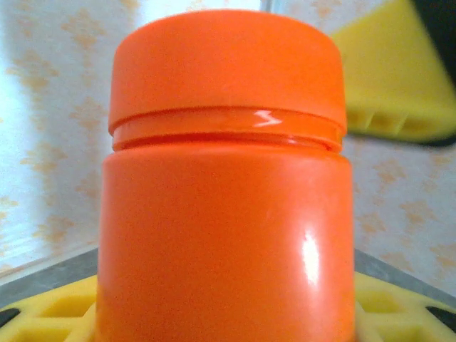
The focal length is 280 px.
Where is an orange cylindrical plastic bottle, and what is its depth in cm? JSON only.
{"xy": [226, 239], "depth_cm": 4.8}
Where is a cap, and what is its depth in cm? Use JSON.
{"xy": [225, 57], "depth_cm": 5.0}
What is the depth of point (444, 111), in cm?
9.1
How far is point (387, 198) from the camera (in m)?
0.573
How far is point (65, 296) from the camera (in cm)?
6.8
